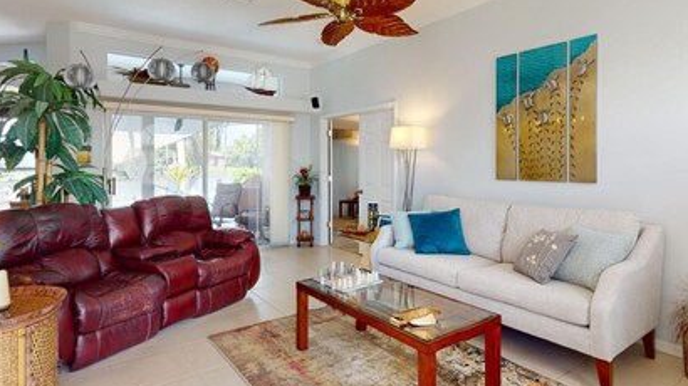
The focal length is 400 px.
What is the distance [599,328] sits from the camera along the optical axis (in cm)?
237

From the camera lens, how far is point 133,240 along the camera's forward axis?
3.54 meters

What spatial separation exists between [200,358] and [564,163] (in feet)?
10.4

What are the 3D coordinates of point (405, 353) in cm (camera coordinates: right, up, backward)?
(42, -108, -287)

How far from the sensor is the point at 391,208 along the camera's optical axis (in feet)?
16.8

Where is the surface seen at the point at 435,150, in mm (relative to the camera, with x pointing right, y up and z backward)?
(1023, 499, -4511)

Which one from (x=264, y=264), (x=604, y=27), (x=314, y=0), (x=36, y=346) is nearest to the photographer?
(x=36, y=346)

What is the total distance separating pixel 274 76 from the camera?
6.11 m

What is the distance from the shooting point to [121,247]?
3440 mm

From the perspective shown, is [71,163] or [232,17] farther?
[232,17]

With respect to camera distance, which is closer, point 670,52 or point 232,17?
point 670,52

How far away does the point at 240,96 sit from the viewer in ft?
17.6

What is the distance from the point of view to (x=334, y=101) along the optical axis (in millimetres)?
5970

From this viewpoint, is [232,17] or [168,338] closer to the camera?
[168,338]

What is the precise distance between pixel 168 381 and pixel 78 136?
7.08ft

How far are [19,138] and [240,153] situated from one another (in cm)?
312

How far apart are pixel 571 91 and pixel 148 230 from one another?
12.5ft

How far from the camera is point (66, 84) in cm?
335

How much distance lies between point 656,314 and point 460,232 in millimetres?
1468

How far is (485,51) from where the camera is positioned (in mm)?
3880

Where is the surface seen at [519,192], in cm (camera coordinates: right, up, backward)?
(160, 2, -372)

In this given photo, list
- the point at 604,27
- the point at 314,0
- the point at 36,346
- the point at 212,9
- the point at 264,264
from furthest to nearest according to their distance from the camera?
1. the point at 264,264
2. the point at 212,9
3. the point at 604,27
4. the point at 314,0
5. the point at 36,346

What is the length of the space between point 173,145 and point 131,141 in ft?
1.73
